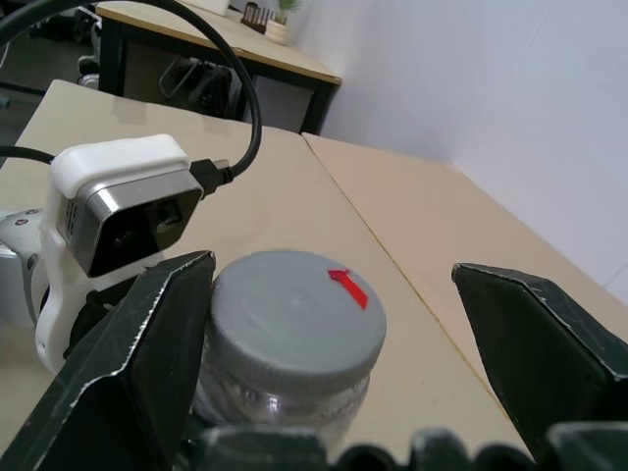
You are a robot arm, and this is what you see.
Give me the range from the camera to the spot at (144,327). 6.2 centimeters
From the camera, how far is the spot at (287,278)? 9.3 centimeters
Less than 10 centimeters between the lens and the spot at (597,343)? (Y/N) Y
